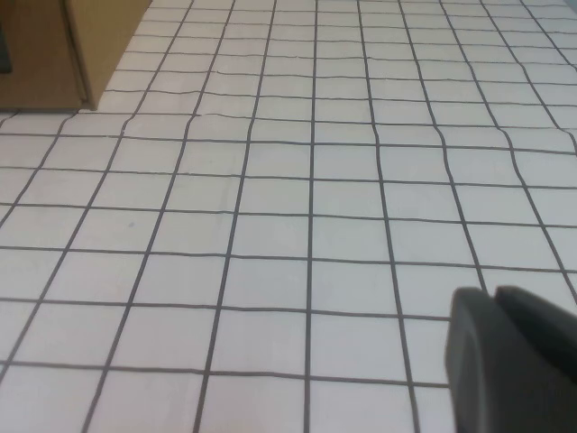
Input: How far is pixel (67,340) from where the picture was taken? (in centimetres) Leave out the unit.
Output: 27.5
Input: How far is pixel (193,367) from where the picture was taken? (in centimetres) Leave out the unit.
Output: 26.3
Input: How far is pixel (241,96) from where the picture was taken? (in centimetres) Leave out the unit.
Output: 46.9
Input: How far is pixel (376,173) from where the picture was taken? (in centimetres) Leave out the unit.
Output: 38.2
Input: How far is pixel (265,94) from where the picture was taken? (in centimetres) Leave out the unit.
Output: 47.1
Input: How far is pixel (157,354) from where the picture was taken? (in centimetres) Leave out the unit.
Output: 26.8
